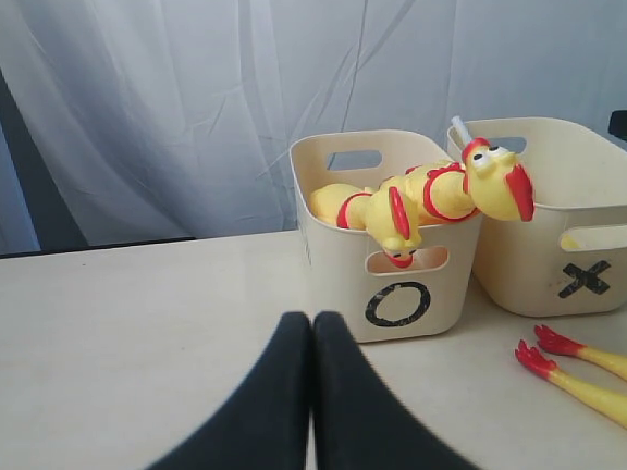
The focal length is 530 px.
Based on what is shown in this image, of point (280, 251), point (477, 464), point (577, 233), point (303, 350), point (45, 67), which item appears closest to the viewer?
point (303, 350)

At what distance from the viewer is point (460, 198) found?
43.8 cm

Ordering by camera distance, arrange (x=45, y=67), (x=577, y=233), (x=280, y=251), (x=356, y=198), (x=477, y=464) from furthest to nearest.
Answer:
(x=45, y=67), (x=280, y=251), (x=577, y=233), (x=356, y=198), (x=477, y=464)

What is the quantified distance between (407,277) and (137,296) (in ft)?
1.06

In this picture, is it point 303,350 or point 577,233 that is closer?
point 303,350

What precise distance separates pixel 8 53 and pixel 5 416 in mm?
568

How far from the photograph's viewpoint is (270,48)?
76.4cm

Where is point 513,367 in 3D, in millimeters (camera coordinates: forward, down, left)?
(534, 128, -194)

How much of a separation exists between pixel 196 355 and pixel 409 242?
28.8 cm

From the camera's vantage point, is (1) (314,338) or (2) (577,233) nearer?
(1) (314,338)

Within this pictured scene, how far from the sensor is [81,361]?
549mm

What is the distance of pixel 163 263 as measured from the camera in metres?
0.69

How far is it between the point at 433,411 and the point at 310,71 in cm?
51.1

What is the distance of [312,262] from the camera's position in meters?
0.55

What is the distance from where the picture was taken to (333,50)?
774 mm

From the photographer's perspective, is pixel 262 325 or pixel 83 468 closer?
pixel 83 468

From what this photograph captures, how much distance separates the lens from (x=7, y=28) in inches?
30.53

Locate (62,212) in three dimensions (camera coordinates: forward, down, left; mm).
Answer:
(1004, -42, 470)

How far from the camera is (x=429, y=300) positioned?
53.5cm

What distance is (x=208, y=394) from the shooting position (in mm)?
510

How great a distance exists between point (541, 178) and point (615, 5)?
281 mm

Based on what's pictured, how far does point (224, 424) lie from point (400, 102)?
2.630 feet

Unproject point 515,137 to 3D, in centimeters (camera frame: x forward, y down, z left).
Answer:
(75.6, -13.8, -28.5)
